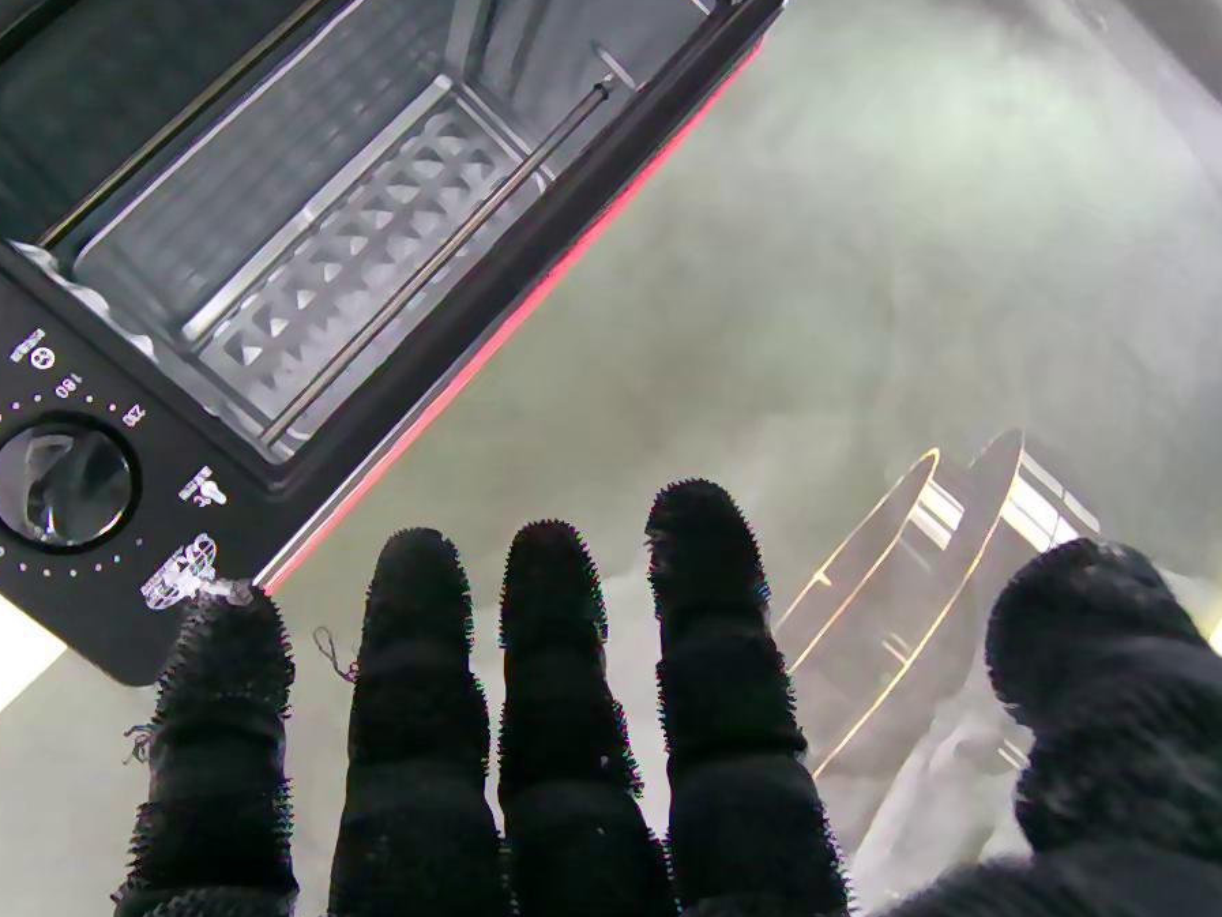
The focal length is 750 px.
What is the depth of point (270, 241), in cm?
39.9
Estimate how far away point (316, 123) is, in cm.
40.1
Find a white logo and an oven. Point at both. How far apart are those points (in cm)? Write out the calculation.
White logo: at (187, 571), depth ≈ 21.6 cm
Oven: at (145, 367), depth ≈ 22.4 cm
Gap across the image ≈ 6.3 cm
Depth gap = 22.4 − 21.6 = 0.8 cm
Straight-line distance = √(gap across the image² + depth gap²) = √(6.3² + 0.8²) = 6.4 cm
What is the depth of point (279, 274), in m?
0.402
